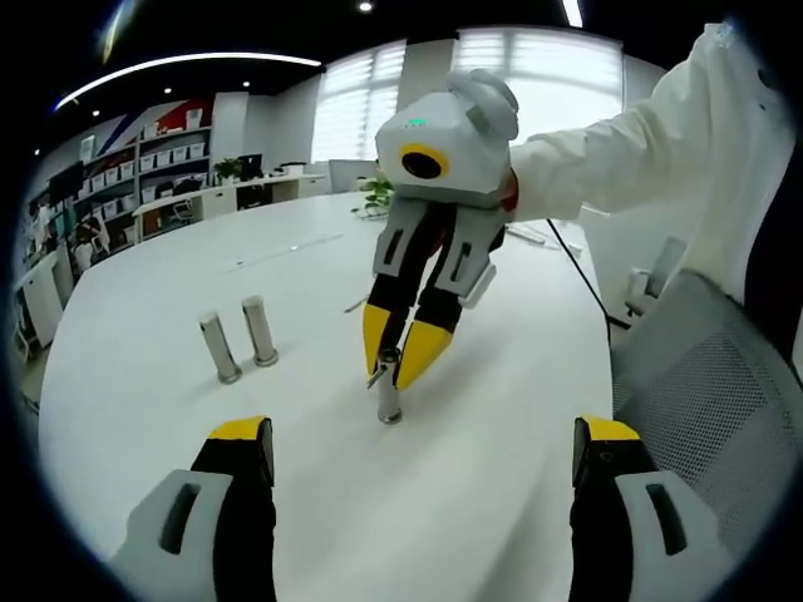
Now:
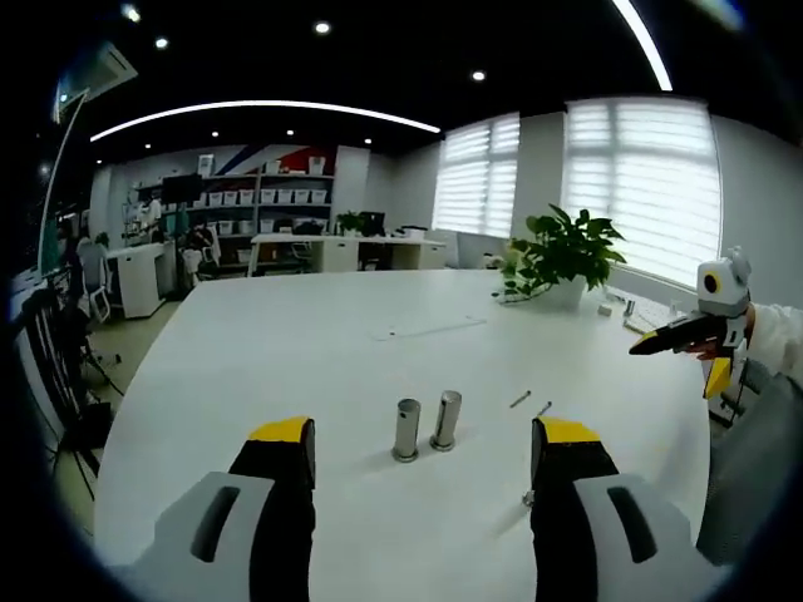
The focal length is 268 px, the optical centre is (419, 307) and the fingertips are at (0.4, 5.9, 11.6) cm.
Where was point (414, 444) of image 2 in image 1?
[234, 365]
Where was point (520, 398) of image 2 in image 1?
[357, 303]
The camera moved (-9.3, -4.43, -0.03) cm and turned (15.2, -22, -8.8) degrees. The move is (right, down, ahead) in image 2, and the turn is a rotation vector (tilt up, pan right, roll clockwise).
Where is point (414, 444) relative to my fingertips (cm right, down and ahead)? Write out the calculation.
Same point in image 1: (234, 365)
Lens distortion: too large to triangulate
Depth by eye: about 22.8 cm
Right of the camera: about -0.5 cm
Down from the camera: about 12.9 cm
From the fingertips = (right, down, depth) - fingertips = (-0.5, 12.9, 22.8) - (0.4, 5.9, 11.6) = (-0.9, 7.0, 11.2) cm
If I closed now, would that point be between the fingertips? no
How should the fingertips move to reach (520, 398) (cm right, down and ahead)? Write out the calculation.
Same point in image 1: (357, 303)
Lens distortion: too large to triangulate
Depth by eye: about 33.7 cm
Right of the camera: about 13.9 cm
Down from the camera: about 12.6 cm
From the fingertips = (right, down, depth) - fingertips = (13.9, 12.6, 33.7) - (0.4, 5.9, 11.6) = (13.5, 6.7, 22.1) cm
If I closed now, would that point be between the fingertips? no
